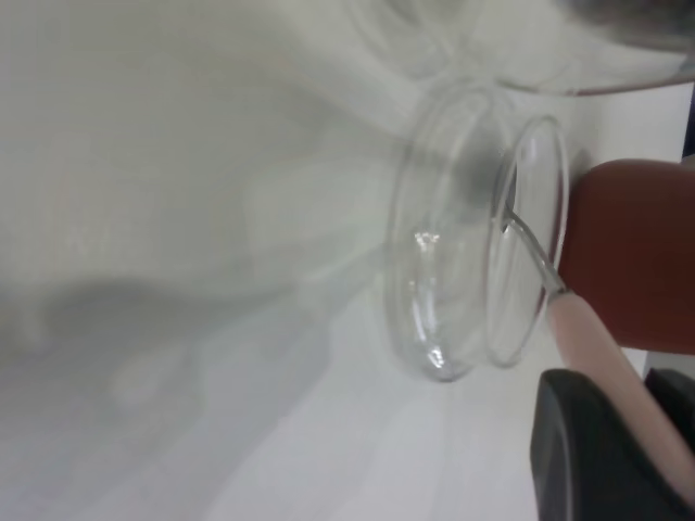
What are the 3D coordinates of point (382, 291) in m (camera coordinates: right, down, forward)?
(0.007, 0.006, 0.177)

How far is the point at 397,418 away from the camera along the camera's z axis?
0.201 meters

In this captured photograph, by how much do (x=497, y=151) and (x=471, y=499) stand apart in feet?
0.481

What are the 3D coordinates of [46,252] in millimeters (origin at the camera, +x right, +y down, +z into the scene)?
(-42, -2, 90)

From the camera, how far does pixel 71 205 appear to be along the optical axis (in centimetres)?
9.3

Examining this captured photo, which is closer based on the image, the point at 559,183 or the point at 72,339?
the point at 72,339

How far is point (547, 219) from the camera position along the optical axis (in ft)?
0.993

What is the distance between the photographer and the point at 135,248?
4.07 inches

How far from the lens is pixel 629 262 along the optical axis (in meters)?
0.301

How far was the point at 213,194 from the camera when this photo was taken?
11.6 centimetres

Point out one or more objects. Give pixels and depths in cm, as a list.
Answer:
- lid (434, 271): 20.4 cm

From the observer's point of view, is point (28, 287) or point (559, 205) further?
point (559, 205)

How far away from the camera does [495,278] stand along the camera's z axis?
25.6 centimetres

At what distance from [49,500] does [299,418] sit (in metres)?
0.063

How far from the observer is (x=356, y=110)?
150mm

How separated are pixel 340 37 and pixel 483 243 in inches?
4.55

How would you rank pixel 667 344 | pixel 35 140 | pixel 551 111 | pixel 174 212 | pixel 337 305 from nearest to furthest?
pixel 35 140, pixel 174 212, pixel 337 305, pixel 551 111, pixel 667 344
